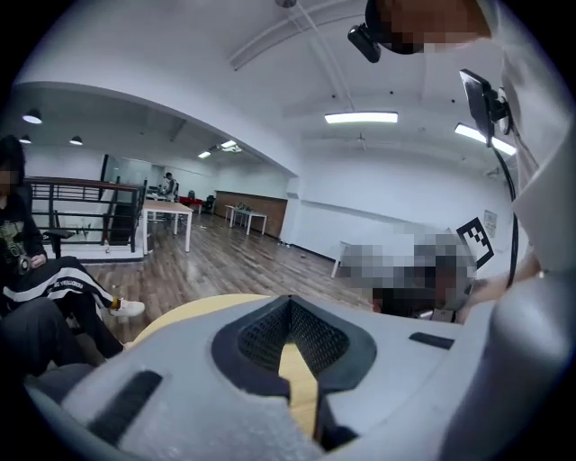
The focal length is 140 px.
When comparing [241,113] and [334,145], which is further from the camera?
[334,145]

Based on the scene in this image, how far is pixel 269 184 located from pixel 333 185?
237.7cm

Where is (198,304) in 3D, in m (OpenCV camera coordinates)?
(-0.283, 0.240, 0.350)

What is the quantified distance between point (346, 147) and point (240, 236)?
4073mm

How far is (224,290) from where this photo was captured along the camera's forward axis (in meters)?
1.470

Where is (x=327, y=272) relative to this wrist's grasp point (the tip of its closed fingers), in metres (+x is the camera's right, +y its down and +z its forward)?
(0.835, 0.899, 2.704)

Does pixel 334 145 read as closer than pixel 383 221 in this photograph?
No

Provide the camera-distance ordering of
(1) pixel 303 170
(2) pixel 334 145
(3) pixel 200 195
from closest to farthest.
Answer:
1. (2) pixel 334 145
2. (1) pixel 303 170
3. (3) pixel 200 195

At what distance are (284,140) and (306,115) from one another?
2.729ft

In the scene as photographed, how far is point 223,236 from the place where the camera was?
3621 mm

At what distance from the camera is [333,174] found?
3.513 m

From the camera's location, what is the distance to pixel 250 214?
4.527 meters

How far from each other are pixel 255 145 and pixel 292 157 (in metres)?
1.340

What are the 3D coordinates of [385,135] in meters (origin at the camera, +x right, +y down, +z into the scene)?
(2.321, -2.225, 2.451)

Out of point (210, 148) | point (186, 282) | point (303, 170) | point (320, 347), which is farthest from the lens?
point (210, 148)

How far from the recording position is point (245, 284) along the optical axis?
5.693ft

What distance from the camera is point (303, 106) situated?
2.419 meters

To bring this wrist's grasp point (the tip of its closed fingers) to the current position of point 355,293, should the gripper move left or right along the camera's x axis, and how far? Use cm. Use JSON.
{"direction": "right", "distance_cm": 115.6}

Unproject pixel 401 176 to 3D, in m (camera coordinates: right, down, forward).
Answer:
(2.723, -1.264, 2.583)

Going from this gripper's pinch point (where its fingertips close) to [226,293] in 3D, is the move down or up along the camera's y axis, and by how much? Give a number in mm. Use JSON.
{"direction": "down", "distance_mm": 708}

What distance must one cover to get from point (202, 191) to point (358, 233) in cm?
738.3

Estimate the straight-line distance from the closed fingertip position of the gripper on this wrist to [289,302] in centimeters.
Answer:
1.4

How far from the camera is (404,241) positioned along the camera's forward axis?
2606mm

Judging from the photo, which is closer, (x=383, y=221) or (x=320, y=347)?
(x=320, y=347)

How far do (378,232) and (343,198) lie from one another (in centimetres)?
123.8

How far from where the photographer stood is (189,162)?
5.367 metres

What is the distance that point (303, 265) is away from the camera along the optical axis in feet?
9.750
